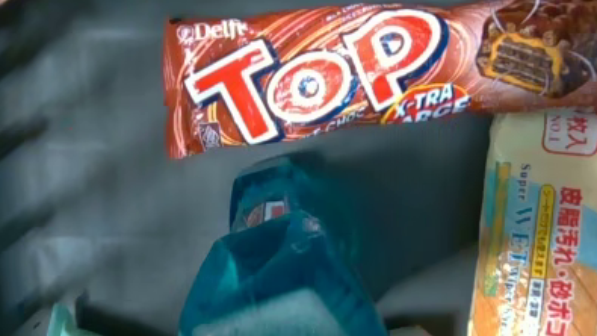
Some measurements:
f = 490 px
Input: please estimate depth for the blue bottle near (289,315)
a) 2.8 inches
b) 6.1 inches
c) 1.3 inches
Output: a) 2.8 inches
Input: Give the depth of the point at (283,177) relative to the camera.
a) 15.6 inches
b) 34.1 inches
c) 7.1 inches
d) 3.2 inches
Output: c) 7.1 inches
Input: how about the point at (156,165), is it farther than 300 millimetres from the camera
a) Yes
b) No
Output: b) No
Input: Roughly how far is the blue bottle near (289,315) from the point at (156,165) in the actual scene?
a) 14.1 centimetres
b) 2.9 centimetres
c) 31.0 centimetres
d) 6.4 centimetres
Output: a) 14.1 centimetres
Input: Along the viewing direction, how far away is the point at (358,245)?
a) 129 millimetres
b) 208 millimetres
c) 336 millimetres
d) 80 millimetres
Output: b) 208 millimetres
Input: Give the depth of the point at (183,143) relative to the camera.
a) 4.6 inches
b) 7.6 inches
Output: b) 7.6 inches
